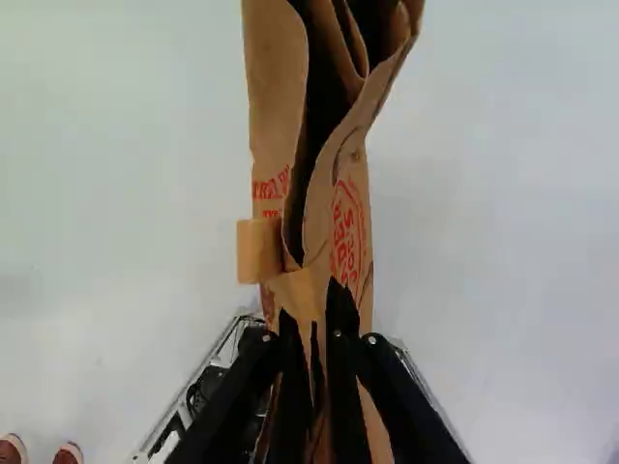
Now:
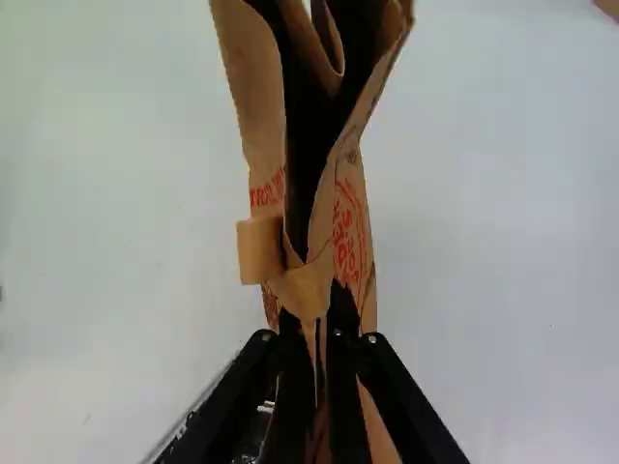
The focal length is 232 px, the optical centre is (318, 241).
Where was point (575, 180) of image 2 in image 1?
out of view
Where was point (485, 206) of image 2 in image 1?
[525, 154]
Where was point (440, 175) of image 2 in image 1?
[480, 111]
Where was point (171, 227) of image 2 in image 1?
[154, 168]
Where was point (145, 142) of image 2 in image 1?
[108, 55]
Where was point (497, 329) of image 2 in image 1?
[506, 290]
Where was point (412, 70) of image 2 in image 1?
out of view
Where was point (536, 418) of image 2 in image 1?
[524, 371]
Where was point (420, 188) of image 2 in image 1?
[452, 127]
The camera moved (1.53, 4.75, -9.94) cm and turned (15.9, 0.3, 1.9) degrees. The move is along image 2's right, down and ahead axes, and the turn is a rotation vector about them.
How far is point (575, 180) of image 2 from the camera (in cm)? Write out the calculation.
Same point in image 1: out of view, so can't triangulate
Estimated depth ≈ 93.0 cm
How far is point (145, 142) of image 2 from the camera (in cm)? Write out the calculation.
Same point in image 1: (108, 55)
Lens distortion: too large to triangulate
Estimated depth ≈ 94.0 cm
